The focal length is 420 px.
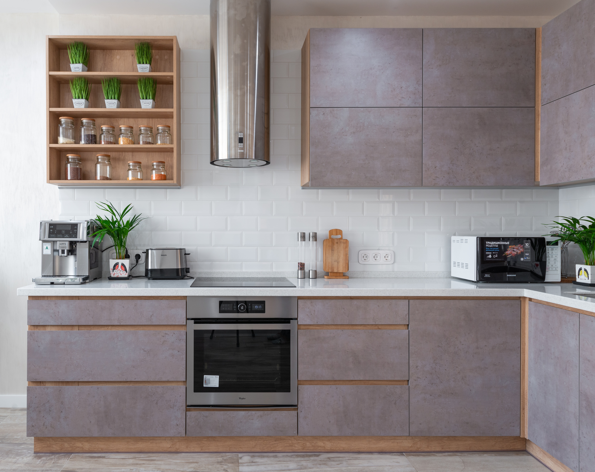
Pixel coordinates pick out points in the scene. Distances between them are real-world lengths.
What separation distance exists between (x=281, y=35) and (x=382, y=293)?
1.83 metres

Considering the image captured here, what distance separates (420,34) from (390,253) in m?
1.34

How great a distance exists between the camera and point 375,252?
111 inches

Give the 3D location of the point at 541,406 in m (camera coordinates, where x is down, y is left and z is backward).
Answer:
(0.85, -1.21, -2.10)

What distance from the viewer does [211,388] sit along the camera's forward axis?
87.6 inches

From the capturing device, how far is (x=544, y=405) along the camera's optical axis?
2076 mm

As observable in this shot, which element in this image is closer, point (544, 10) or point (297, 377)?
point (297, 377)

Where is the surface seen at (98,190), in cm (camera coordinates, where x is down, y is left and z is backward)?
(-30, 131, -279)

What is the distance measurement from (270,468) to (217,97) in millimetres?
2027

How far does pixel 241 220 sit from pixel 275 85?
3.02 ft

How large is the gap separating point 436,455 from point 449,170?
5.16 feet

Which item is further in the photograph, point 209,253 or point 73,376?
point 209,253

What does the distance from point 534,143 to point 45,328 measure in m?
2.89

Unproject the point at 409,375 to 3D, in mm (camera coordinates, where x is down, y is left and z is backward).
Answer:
(734, -589, -2221)

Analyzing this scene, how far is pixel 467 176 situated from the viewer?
245cm

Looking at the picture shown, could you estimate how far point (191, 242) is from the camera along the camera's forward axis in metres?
2.81

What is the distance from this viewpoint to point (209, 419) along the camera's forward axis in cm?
221

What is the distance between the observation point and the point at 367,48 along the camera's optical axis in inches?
95.9

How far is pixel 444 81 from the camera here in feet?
8.02

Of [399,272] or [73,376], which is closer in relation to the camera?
[73,376]

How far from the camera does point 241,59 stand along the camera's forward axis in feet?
7.92
